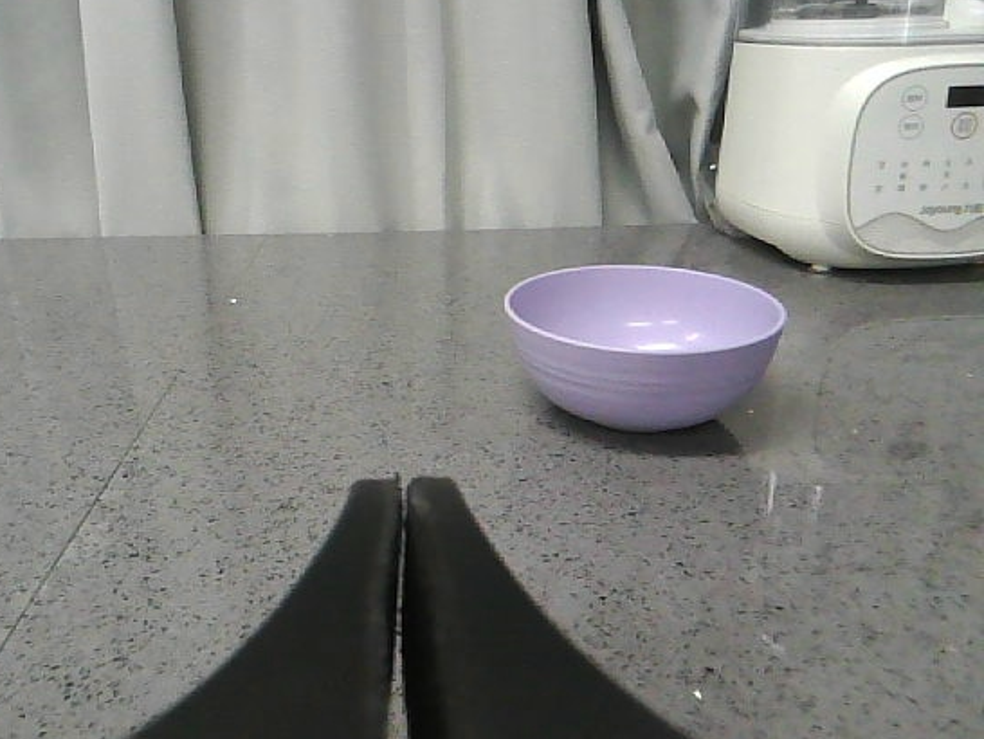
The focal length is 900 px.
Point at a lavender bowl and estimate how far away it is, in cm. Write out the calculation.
Position in the image: (620, 377)
Edges: (516, 347), (775, 347)
Apparent size = 775 − 516 = 259 px
Real size ≈ 11.6 cm
Depth = focal length × real size ÷ apparent size = 900 × 11.6 ÷ 259 = 40.3 cm
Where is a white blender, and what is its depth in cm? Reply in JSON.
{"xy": [853, 110], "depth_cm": 61.8}
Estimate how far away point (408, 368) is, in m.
0.533
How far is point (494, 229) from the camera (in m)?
0.851
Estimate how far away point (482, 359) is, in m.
0.544
